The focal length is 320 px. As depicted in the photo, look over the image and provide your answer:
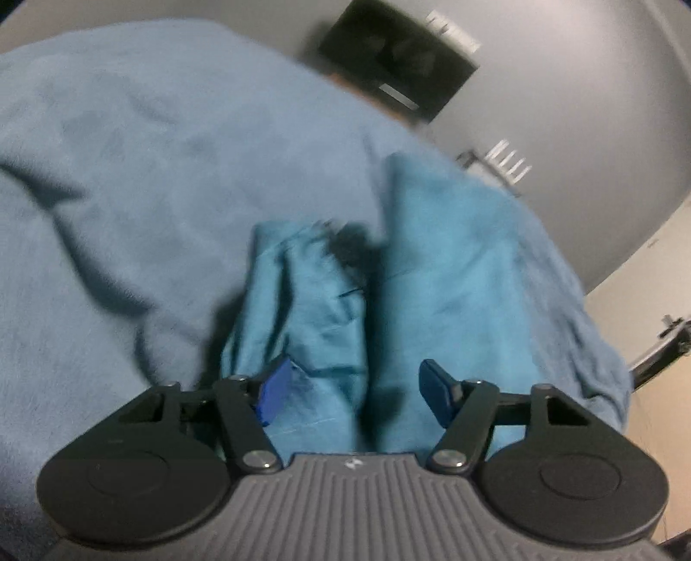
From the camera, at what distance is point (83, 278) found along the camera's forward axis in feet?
0.477

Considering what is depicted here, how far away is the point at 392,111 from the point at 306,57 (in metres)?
0.600

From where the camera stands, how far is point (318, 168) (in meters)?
0.423

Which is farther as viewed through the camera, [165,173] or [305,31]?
[305,31]

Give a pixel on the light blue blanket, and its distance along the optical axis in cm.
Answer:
(129, 181), 19.8 cm

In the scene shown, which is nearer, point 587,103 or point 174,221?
point 174,221

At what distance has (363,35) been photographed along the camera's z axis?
4.097 feet

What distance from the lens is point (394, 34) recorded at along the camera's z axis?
1236 millimetres

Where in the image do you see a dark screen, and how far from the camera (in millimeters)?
[397,56], 1330 millimeters

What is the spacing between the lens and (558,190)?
6.012ft

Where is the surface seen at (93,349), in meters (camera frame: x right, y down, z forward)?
(-0.141, 0.029, 0.130)

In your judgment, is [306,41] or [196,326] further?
[306,41]

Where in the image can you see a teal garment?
(436,276)

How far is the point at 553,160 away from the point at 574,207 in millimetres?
421

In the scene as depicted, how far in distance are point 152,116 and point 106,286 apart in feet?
0.719

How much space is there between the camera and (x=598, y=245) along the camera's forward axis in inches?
80.88

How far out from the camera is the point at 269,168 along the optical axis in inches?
13.82

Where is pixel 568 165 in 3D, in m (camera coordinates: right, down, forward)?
(1.452, -0.886, 1.701)

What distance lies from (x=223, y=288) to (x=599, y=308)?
293.2 centimetres

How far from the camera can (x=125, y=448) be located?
0.054 m
